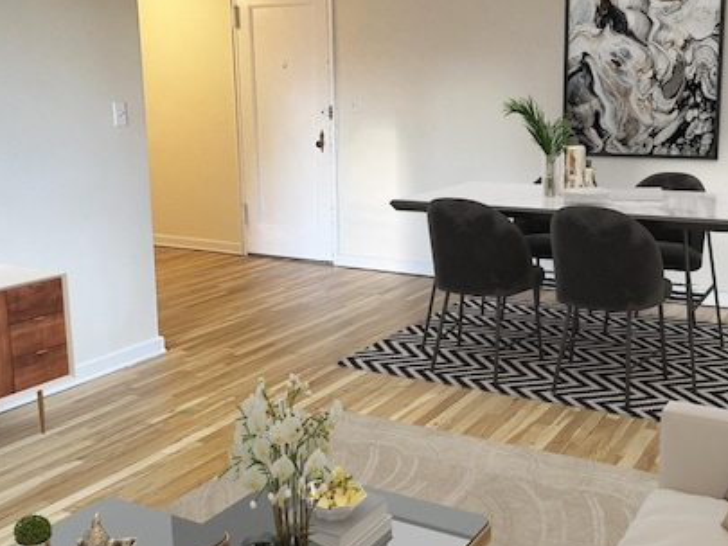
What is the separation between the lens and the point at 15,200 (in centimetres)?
401

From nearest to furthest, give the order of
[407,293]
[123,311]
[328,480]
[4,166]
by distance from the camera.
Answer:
[328,480] → [4,166] → [123,311] → [407,293]

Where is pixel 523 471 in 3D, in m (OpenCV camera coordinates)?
(0.61, 0.75, 3.25)

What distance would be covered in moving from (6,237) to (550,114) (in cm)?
360

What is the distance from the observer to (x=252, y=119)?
7243 millimetres

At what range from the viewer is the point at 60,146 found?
13.8 feet

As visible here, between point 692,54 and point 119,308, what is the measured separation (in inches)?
148

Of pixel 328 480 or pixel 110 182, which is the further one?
pixel 110 182

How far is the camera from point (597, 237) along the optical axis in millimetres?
3764

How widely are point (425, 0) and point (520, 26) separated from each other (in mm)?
790

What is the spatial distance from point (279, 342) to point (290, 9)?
3.12 metres

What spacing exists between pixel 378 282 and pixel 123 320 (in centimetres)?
228

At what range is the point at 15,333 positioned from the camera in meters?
3.61

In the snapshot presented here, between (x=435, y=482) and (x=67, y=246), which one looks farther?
(x=67, y=246)

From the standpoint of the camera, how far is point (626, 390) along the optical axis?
12.8 feet

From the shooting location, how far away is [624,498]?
300 centimetres

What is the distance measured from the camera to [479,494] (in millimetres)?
3082

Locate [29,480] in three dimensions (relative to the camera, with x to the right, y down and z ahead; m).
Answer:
(-1.24, 0.77, 3.34)

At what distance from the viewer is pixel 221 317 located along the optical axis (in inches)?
219

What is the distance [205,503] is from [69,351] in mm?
1142

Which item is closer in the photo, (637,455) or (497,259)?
(637,455)

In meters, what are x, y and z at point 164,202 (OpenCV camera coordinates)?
(-1.80, -0.65, 7.96)

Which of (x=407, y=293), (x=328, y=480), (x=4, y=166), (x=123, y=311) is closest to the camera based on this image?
(x=328, y=480)
